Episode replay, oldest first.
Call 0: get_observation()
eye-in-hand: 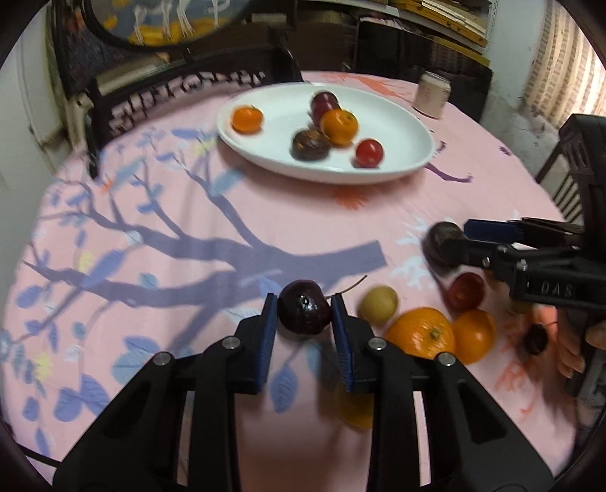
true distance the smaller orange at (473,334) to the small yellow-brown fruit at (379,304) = 7 cm
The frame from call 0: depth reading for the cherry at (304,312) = 11 cm
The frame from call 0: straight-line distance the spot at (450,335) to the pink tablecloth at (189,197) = 22 cm
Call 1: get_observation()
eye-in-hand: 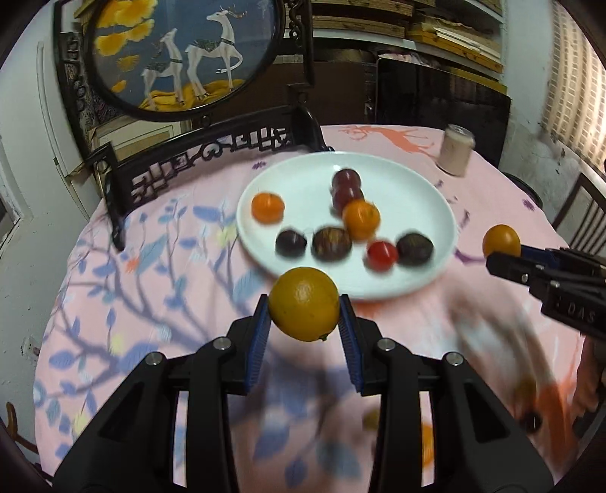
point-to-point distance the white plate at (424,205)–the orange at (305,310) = 25 cm
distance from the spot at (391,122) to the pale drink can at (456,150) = 78 cm
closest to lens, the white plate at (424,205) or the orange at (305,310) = the orange
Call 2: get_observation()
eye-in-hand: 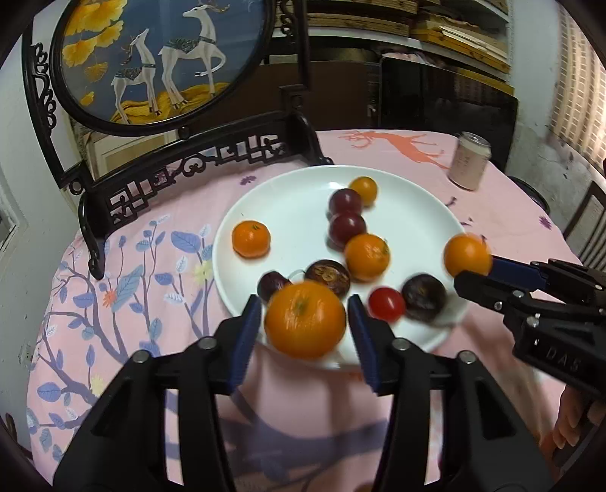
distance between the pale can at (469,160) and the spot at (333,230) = 28 cm
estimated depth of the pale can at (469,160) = 29 cm
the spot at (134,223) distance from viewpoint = 28 cm
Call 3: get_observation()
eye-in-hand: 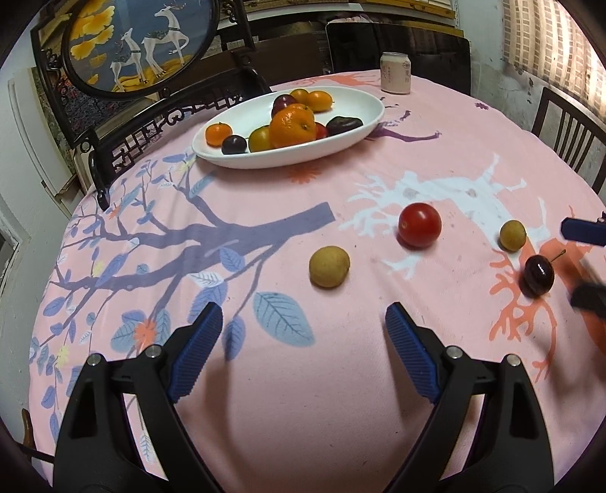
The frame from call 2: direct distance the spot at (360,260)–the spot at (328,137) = 36 cm
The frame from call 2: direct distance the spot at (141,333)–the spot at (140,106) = 26 cm
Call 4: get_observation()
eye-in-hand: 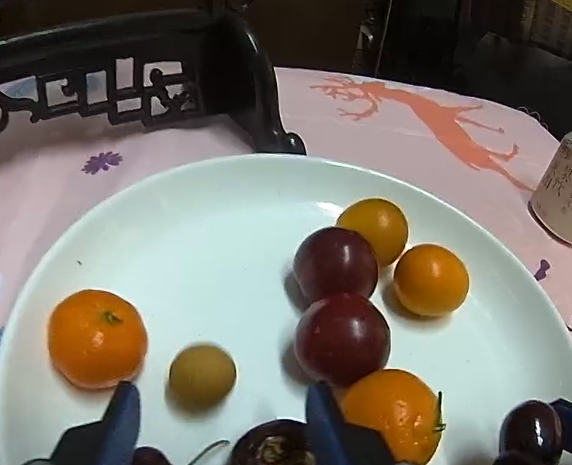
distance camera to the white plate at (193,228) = 21 cm
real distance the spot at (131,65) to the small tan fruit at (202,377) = 21 cm
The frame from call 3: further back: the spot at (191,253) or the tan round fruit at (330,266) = the spot at (191,253)
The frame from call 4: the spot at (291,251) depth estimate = 23 cm
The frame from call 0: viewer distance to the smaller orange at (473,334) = 11 cm
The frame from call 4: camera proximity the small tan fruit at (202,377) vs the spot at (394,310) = the small tan fruit at (202,377)
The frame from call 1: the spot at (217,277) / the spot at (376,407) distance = 19 cm
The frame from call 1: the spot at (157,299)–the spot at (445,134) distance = 52 cm
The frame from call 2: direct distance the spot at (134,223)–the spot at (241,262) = 21 cm
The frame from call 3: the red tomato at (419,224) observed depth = 14 cm
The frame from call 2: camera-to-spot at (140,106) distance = 20 cm
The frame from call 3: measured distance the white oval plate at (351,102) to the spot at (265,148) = 19 cm
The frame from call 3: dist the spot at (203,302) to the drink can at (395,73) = 49 cm
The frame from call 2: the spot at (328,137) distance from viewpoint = 45 cm
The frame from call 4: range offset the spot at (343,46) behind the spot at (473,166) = 60 cm
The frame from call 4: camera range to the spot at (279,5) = 88 cm
